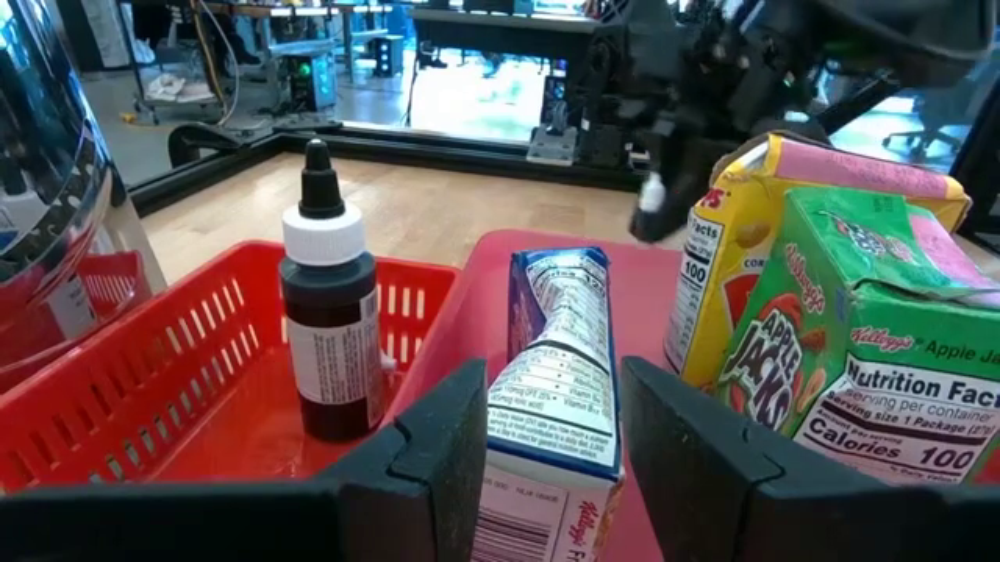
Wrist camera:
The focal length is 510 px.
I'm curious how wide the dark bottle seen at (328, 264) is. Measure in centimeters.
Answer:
roughly 3.2cm
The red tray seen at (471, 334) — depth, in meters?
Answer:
roughly 0.222m
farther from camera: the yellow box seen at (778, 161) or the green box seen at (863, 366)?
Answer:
the yellow box
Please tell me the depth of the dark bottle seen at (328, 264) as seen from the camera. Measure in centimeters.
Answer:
roughly 17.6cm
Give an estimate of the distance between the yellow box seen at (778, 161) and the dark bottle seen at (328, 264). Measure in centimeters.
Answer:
roughly 15.6cm
